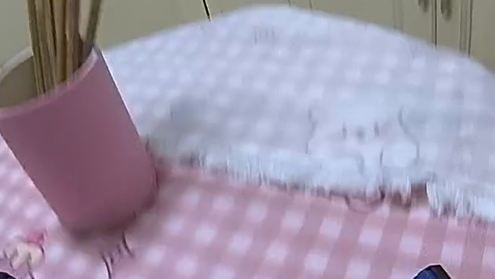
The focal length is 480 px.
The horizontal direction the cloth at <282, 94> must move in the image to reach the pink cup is left.
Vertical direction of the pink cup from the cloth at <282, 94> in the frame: down
